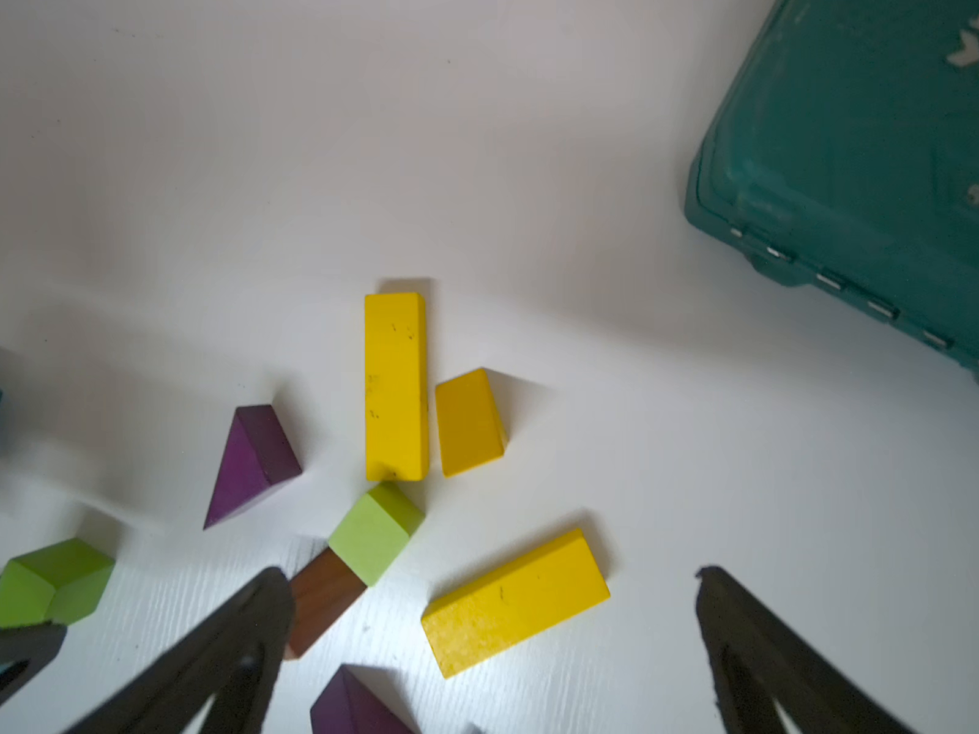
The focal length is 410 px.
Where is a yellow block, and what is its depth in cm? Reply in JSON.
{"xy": [545, 587], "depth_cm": 20.2}
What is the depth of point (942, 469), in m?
0.21
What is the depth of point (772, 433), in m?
0.21
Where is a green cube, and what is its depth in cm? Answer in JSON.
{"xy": [369, 539], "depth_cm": 19.4}
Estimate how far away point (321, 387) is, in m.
0.23
